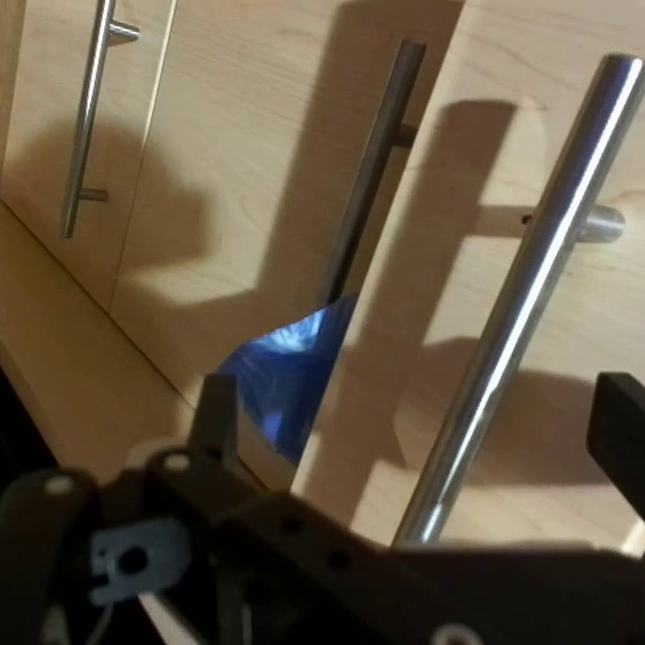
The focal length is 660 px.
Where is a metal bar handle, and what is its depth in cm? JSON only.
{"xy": [623, 74], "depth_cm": 14.1}
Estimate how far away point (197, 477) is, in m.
0.11
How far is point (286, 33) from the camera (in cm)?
36.8
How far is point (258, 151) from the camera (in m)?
0.39
